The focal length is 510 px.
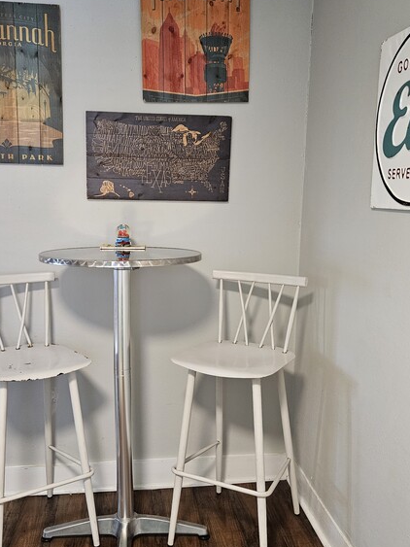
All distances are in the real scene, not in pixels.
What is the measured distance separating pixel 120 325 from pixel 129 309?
7cm

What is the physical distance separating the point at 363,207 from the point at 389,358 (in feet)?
1.67

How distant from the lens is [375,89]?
5.50 feet

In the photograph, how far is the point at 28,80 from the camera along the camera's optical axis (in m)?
2.02

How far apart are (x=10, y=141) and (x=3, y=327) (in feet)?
2.59

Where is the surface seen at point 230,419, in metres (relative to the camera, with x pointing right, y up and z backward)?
(0.12, -0.68, -2.38)

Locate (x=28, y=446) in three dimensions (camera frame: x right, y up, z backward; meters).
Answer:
(-0.80, -0.78, -2.23)

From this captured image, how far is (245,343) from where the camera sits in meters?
2.15

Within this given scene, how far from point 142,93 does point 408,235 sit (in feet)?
4.03

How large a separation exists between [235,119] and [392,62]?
2.51 feet

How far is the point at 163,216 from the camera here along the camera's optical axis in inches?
86.5

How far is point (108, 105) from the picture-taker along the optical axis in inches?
82.7

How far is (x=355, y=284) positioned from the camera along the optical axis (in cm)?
181

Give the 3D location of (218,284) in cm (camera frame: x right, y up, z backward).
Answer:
(6, -5, -230)

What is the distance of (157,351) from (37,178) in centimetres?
92

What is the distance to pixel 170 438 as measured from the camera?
2.34 meters

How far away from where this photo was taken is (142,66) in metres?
2.09

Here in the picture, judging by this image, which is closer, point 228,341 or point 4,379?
point 4,379

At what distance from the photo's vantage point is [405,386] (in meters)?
1.48

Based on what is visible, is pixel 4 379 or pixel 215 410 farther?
pixel 215 410
